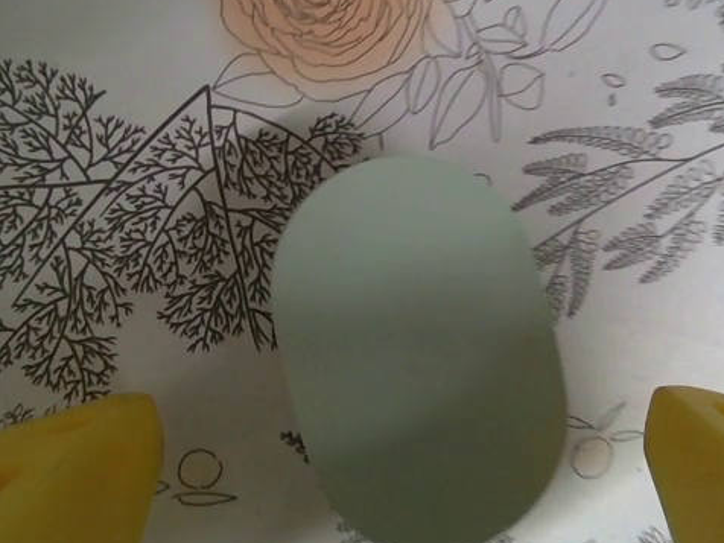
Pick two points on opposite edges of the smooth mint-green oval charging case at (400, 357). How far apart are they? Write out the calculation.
True span ≈ 4.0 cm
Endpoints: (287, 384), (553, 323)
Apparent span = √((553 - 287)² + (384 - 323)²) = 273 px
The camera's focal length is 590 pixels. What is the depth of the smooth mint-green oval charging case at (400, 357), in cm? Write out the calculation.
Distance = focal length · true span / apparent span = 590 · 4.0 / 273 = 8.6 cm
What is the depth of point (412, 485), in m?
0.086
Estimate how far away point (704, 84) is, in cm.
12.0
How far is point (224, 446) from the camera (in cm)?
10.5
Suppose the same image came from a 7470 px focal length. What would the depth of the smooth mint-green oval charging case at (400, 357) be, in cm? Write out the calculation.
Distance = focal length · true span / apparent span = 7470 · 4.0 / 273 = 109.5 cm
